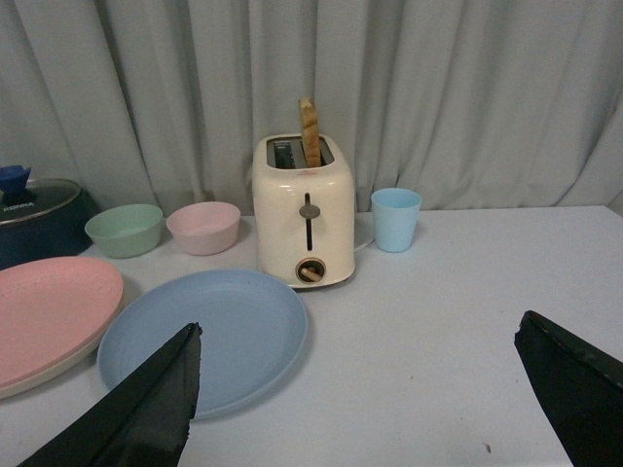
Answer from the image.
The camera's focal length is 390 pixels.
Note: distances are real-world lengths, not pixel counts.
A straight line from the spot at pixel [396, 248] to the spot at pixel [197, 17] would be 17.2 inches long.
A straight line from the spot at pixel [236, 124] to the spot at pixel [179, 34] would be 5.7 inches long.
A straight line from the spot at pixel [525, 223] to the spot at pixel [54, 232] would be 30.7 inches long.
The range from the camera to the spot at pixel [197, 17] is 20.6 inches.
